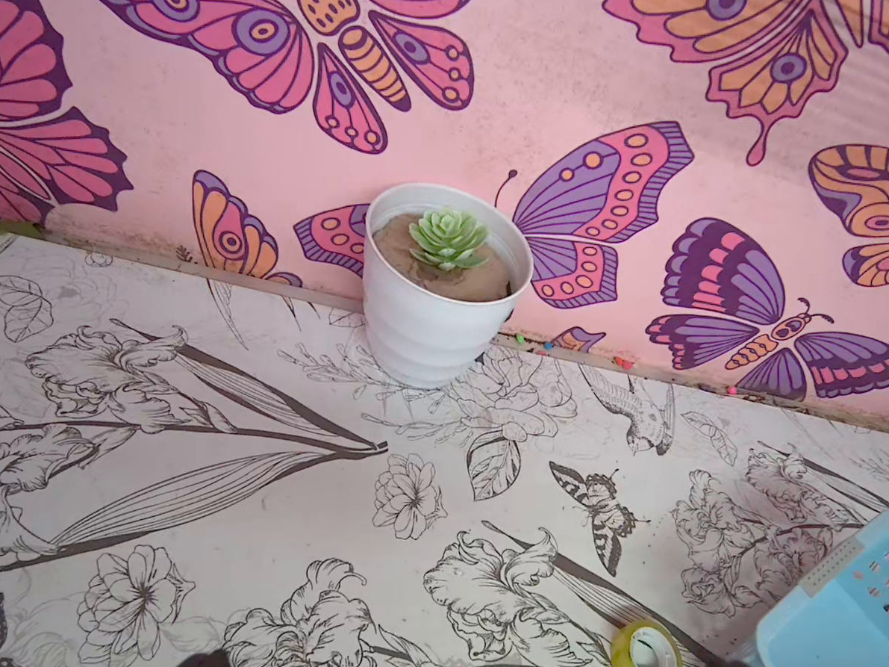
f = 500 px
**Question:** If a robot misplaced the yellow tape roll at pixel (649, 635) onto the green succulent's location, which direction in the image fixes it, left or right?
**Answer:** Right

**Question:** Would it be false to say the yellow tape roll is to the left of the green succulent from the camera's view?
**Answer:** Yes

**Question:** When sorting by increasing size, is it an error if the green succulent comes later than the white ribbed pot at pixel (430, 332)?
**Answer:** Yes

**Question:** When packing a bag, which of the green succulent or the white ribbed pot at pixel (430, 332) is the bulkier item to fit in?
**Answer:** The white ribbed pot

